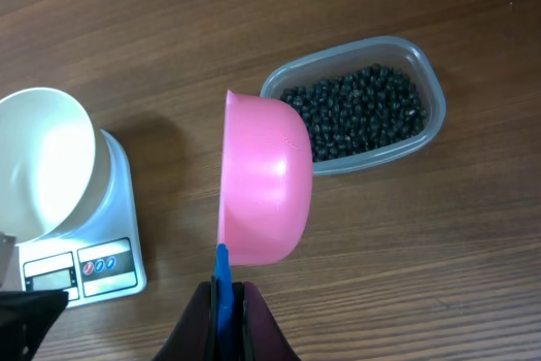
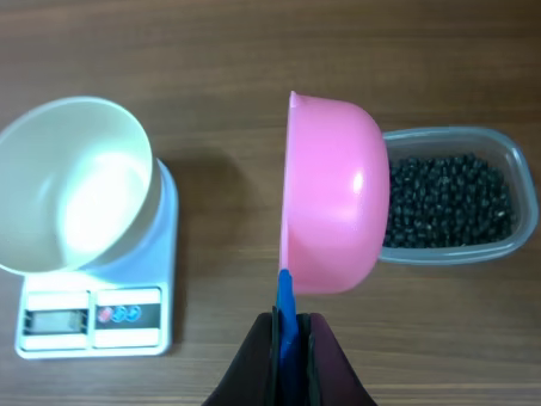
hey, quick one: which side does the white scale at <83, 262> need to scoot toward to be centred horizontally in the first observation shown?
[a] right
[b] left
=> [a]
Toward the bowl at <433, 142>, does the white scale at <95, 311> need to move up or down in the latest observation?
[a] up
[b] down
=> [a]
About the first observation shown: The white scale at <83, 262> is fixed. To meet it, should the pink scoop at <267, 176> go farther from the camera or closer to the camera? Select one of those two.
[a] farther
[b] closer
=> [a]
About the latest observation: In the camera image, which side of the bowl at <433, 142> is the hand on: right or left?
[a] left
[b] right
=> [a]
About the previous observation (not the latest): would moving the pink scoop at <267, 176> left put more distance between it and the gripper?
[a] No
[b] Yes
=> [a]
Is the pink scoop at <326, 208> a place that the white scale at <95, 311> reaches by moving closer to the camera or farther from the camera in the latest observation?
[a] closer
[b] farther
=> [a]
